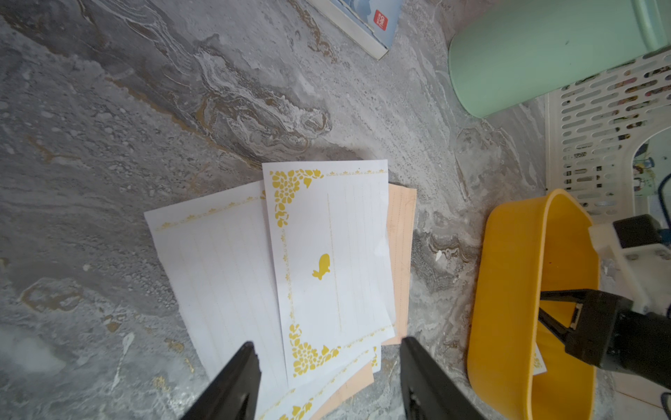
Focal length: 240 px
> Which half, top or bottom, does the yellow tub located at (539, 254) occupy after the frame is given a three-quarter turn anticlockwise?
bottom
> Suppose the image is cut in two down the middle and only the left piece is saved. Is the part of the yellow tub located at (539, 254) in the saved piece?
no
